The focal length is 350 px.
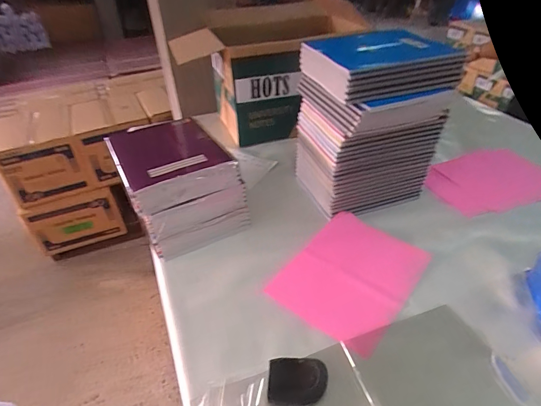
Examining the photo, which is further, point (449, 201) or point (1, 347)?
point (1, 347)

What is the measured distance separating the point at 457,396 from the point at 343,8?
44.89 inches

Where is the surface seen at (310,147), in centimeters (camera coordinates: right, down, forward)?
(9.6, -13.4, 85.8)

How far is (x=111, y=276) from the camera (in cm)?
160.9

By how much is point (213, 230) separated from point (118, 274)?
1088 mm

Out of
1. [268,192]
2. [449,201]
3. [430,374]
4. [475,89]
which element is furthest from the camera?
[475,89]

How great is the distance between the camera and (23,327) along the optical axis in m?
1.403

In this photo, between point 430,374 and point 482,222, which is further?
point 482,222

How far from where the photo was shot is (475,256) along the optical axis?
0.673m

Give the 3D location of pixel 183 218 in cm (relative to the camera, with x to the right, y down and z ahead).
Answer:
(-16.8, 3.0, 68.5)

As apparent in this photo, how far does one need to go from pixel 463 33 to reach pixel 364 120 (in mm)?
2006

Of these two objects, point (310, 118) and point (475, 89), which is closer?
point (310, 118)

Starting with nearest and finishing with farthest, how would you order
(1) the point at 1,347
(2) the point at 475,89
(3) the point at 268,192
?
(3) the point at 268,192 < (1) the point at 1,347 < (2) the point at 475,89

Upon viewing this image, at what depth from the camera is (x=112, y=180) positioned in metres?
1.540

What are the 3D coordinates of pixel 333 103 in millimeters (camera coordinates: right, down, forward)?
(142, -223, 797)

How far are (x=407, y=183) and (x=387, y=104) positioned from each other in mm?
232

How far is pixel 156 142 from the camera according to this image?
813 mm

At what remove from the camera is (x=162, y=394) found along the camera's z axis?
1252 millimetres

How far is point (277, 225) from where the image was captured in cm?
78.8

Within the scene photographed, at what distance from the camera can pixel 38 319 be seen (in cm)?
143.4

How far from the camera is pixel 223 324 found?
624 mm

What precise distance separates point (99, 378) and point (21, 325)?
0.398m

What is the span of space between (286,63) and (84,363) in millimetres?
1305
